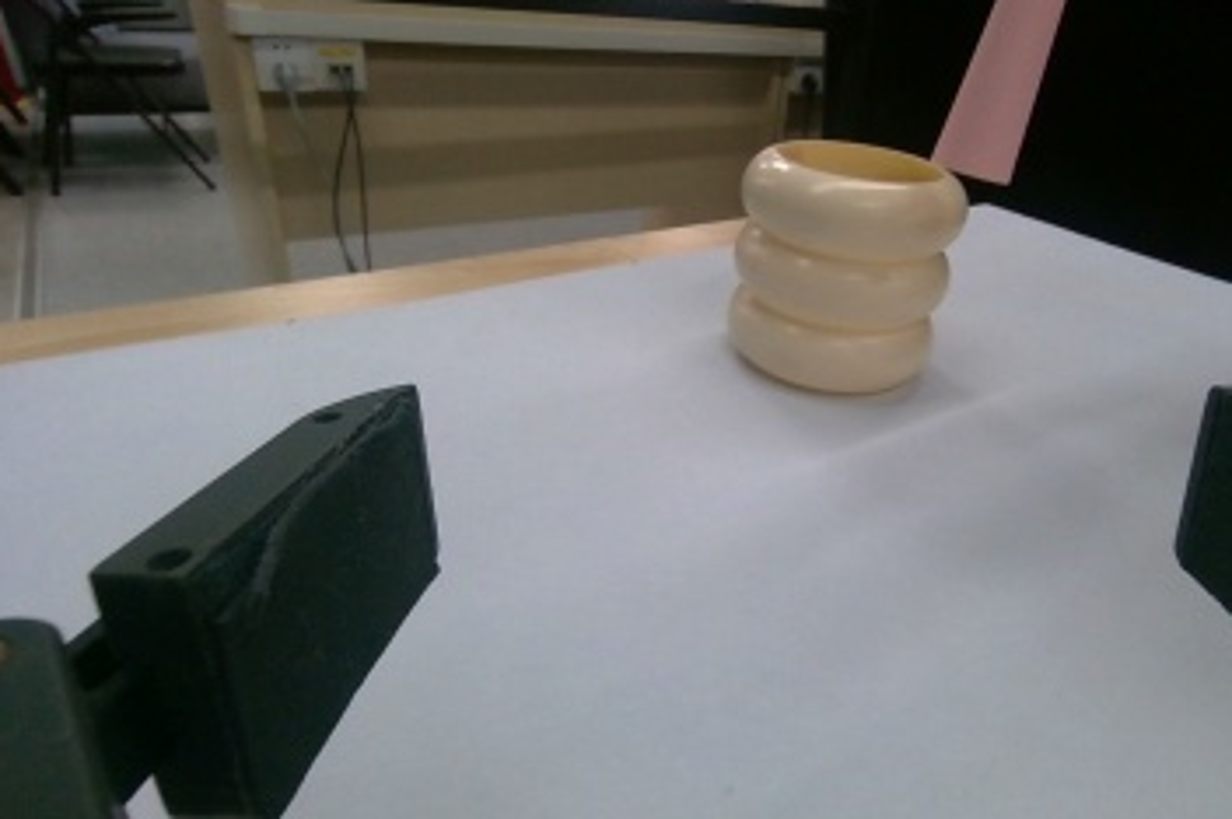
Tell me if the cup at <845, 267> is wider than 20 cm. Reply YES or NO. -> NO
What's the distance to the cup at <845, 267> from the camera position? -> 32.7 cm
